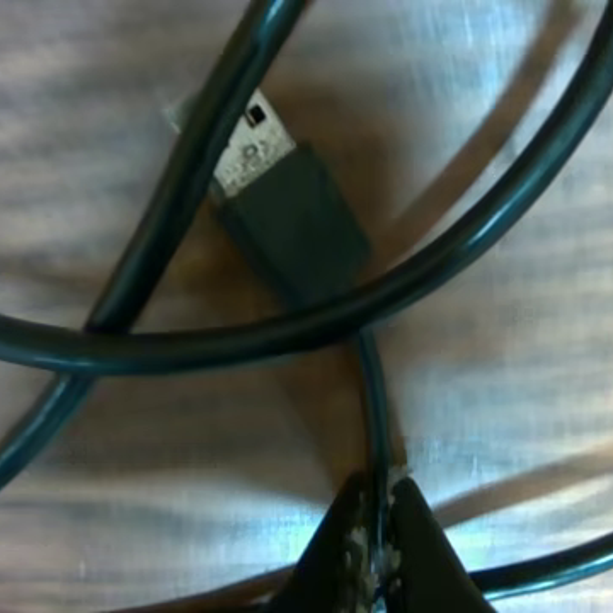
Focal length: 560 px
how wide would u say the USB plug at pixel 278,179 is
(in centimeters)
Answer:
1.6 centimeters.
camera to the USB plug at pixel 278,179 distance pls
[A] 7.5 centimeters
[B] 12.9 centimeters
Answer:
[A]
